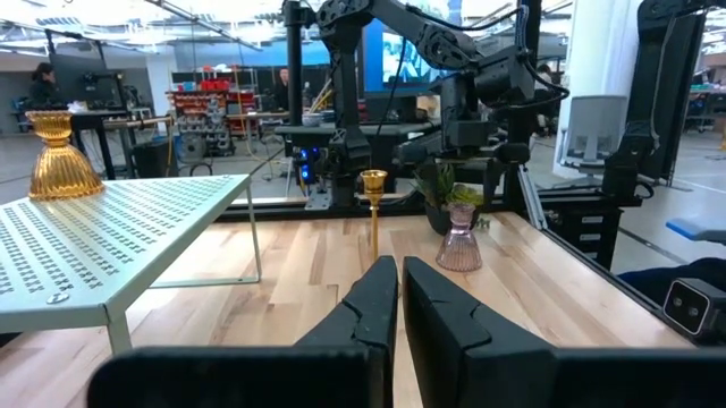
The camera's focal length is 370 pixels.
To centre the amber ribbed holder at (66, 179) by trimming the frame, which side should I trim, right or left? right
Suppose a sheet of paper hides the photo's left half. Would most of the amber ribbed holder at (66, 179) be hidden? yes
